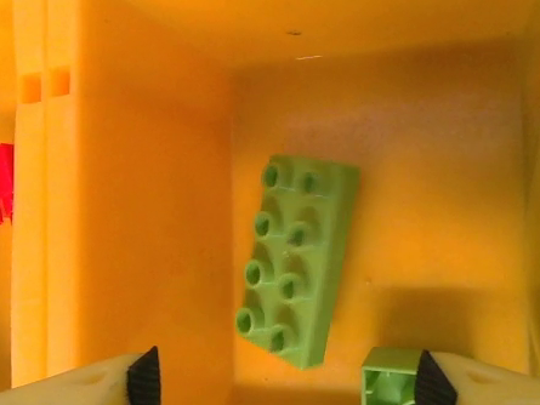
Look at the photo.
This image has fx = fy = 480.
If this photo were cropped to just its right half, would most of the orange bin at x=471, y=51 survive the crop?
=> yes
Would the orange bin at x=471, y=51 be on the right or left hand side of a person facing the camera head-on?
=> left
